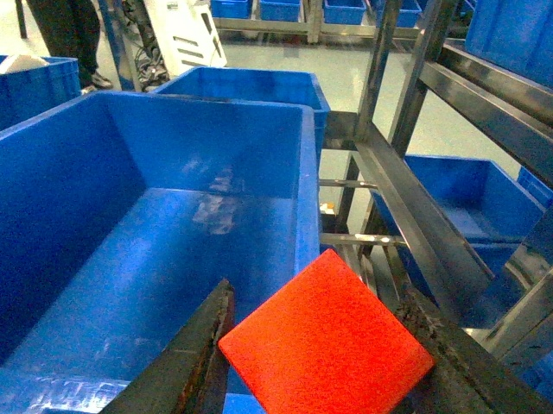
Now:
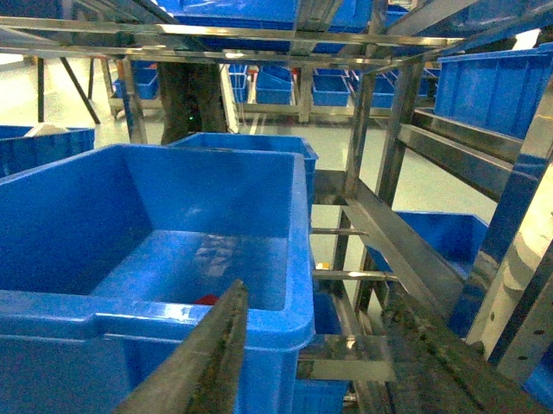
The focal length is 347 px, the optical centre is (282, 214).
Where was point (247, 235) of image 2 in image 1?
[249, 194]
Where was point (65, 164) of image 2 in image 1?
[35, 125]
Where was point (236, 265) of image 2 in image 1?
[236, 232]
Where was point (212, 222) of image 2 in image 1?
[210, 180]
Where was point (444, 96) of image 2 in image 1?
[479, 25]
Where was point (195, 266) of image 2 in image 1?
[192, 234]
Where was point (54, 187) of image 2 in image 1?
[25, 155]
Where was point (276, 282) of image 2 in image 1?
[279, 255]
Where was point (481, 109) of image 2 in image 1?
[524, 46]
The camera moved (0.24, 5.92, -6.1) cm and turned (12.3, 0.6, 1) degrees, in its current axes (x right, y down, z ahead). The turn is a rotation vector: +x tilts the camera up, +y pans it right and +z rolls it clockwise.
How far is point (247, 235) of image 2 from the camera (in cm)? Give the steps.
Match in image 1: (249, 194)
Lens distortion: small
Without the rotation = (249, 194) rotated by (-12.3, -0.6, -1) degrees = (245, 270)
Parallax in y = 270 - 235 = 35 px
Pixels from centre = 270 - 214 = 56 px
Depth = (focal length · move down - pixels from centre · move ahead) / parallax = (347 · 5.92 - 56 · (-6.1)) / 35 = (2054.24 - (-341.6)) / 35 = 2395.84 / 35 = 68.5 cm
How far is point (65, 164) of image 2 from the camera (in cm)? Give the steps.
Match in image 1: (35, 125)
Lens distortion: small
Without the rotation = (35, 125) rotated by (-12.3, -0.6, -1) degrees = (36, 205)
Parallax in y = 205 - 164 = 41 px
Pixels from centre = 205 - 214 = -9 px
Depth = (focal length · move down - pixels from centre · move ahead) / parallax = (347 · 5.92 - (-9) · (-6.1)) / 41 = (2054.24 - 54.9) / 41 = 1999.34 / 41 = 48.8 cm
